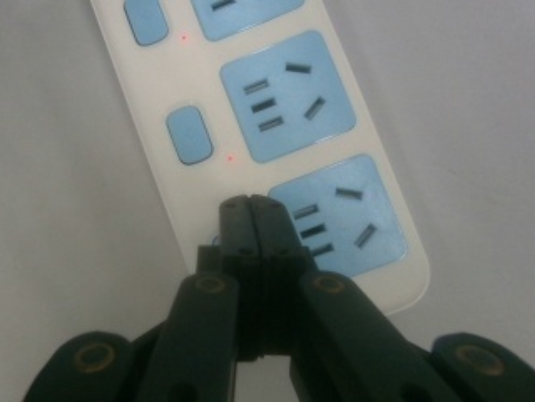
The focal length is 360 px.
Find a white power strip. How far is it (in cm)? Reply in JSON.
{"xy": [244, 101], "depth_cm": 11.4}
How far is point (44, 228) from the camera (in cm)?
14.8
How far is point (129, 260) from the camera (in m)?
0.14
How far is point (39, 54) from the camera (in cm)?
15.0
